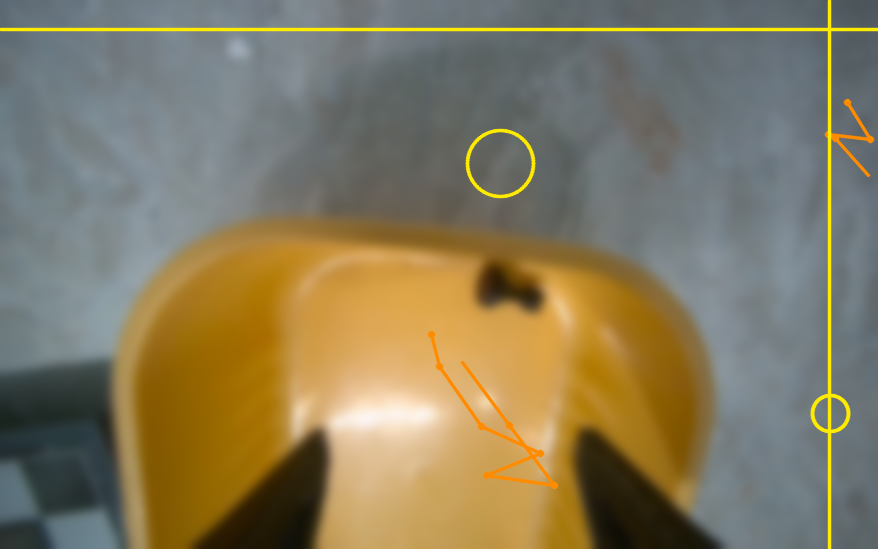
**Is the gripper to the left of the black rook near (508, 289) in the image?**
yes

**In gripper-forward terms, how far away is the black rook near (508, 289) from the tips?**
5.5 cm

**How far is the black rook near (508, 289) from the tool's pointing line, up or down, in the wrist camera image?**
up 2.0 cm

